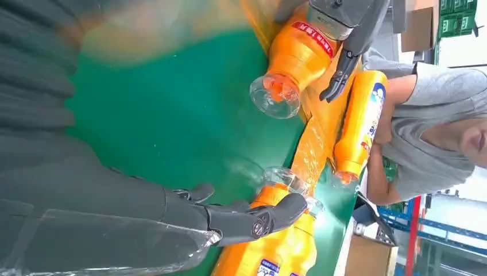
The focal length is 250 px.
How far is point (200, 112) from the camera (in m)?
0.265
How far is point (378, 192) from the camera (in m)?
0.899
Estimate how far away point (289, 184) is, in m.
0.339
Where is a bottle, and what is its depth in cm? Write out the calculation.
Location: (367, 93)
Edges: (342, 184), (374, 71)
Size in pixels = sqrt((374 - 342)**2 + (184 - 71)**2) = 117 px
Actual size ~ 27.6 cm
Depth = focal length * actual size / size in pixels = 250 * 27.6 / 117 = 59.0 cm
